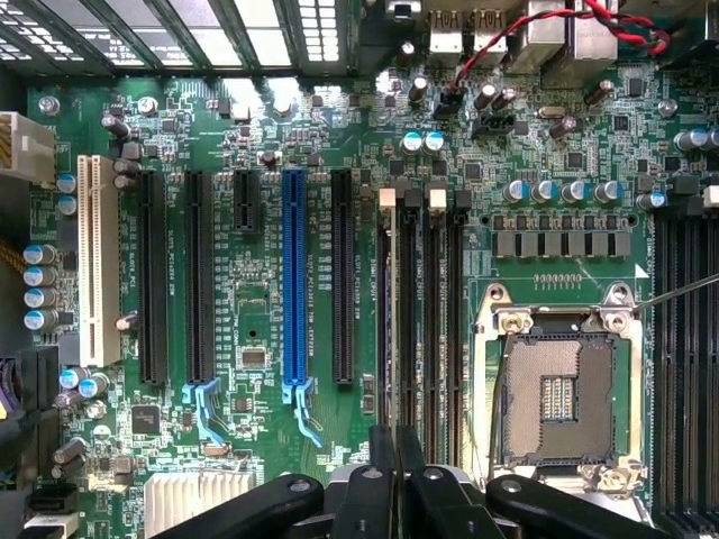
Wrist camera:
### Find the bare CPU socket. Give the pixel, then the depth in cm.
556,393, 19.6 centimetres

